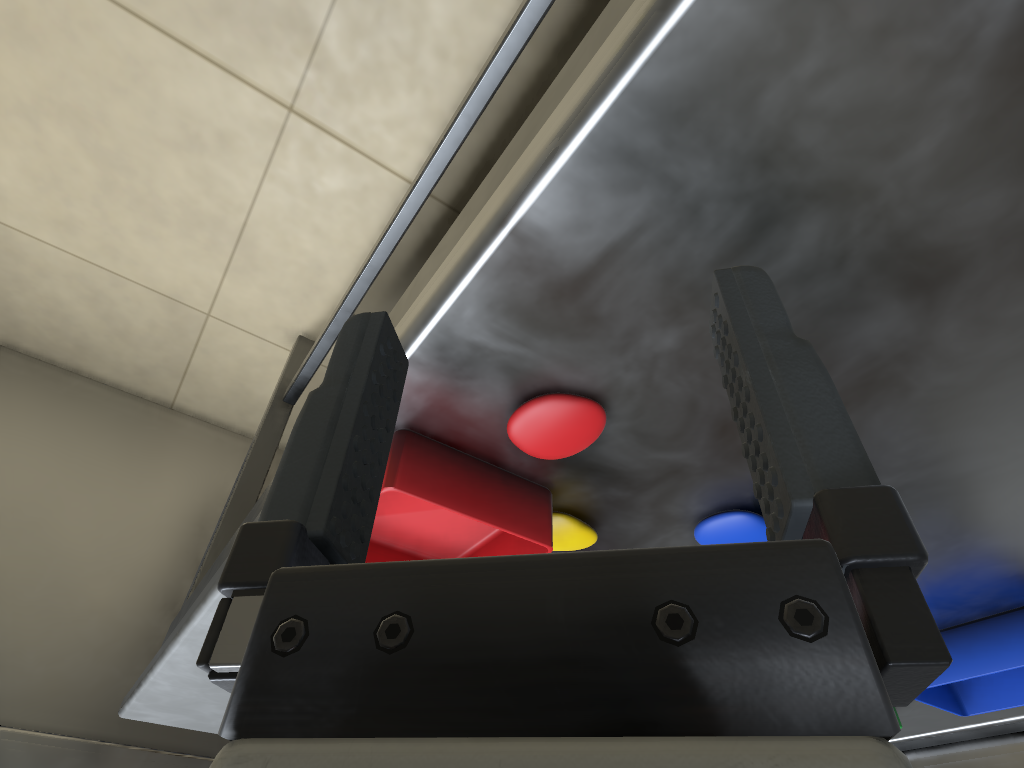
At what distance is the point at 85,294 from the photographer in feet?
4.57

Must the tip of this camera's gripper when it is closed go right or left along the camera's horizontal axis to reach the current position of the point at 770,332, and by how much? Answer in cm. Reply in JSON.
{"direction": "right", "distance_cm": 3.7}

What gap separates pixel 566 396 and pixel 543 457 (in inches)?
1.89

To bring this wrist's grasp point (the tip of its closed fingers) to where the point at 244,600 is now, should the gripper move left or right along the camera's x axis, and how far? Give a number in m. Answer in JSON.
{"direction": "left", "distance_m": 0.046}

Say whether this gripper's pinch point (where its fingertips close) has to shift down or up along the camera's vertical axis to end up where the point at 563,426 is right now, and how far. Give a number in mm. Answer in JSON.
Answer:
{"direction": "down", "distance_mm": 38}

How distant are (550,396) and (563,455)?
0.05 metres

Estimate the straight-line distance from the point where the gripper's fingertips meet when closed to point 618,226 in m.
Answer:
0.14

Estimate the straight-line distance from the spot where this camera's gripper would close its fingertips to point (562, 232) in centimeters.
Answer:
13.5

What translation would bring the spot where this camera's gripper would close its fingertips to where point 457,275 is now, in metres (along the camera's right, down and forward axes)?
(-0.034, -0.037, 0.146)

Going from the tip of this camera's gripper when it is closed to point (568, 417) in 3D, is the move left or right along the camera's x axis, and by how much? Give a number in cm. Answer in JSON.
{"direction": "right", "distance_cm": 2.3}

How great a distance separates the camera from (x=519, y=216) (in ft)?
0.82

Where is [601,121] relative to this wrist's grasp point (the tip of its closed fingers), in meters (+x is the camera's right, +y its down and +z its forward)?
(0.025, -0.084, 0.089)

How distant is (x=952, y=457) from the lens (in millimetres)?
359

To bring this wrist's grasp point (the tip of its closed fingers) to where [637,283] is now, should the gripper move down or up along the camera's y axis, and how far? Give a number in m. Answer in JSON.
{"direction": "up", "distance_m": 0.032}

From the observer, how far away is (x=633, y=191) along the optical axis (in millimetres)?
238

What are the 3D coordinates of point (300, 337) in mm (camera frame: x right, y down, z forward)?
(-527, -116, 1456)

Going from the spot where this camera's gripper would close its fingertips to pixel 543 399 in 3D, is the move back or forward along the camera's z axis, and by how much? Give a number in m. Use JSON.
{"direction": "forward", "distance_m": 0.192}

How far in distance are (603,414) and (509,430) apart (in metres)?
0.05

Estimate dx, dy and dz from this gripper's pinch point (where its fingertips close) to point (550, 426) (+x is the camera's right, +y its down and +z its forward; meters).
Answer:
(0.014, 0.038, 0.199)

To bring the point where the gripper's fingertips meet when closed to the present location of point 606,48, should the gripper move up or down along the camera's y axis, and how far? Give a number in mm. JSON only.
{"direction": "up", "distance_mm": 110}
